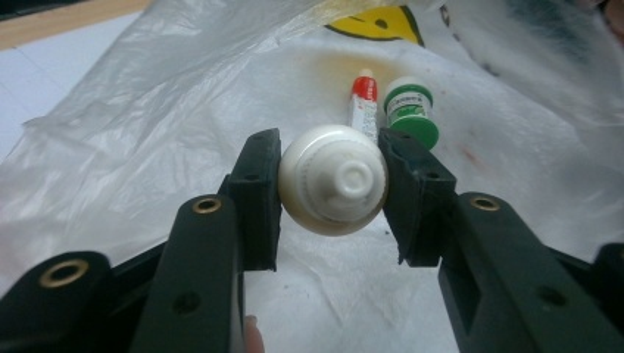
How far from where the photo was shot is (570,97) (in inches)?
12.94

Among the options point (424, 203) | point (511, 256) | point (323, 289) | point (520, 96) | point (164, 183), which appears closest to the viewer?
point (511, 256)

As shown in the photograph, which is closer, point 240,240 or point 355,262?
point 240,240

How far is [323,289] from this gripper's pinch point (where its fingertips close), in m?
0.102

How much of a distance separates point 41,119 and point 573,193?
411mm

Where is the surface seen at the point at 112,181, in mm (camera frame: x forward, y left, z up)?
(210, 132, -3)

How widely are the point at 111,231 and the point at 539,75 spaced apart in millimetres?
431

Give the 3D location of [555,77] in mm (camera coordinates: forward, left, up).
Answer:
(350, -269, 111)

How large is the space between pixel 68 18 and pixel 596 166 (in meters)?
0.547

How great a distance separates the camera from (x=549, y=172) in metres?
0.260

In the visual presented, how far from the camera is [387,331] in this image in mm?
173

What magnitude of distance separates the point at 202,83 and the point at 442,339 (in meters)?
0.263

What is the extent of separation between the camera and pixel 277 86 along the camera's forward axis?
29.4 cm

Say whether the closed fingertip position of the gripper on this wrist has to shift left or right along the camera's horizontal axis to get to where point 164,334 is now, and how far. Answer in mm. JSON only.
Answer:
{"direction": "left", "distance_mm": 26}

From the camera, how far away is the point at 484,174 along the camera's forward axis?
0.831 ft

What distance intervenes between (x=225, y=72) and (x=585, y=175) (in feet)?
1.051

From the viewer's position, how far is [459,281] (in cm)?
7.5

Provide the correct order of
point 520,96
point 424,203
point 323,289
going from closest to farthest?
point 424,203 < point 323,289 < point 520,96

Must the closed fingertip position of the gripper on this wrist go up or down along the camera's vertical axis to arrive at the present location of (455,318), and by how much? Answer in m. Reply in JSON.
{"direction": "down", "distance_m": 0.038}

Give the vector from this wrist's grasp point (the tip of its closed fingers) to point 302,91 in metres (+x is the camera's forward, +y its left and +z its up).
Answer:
(0.184, 0.014, 0.073)

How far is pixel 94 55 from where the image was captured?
294 mm

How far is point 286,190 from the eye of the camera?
98 mm

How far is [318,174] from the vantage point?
0.093 meters

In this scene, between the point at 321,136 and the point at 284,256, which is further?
the point at 284,256

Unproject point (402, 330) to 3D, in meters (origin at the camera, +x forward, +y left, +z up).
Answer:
(0.174, -0.049, -0.084)

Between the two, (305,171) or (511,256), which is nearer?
(511,256)

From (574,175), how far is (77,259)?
32.9 cm
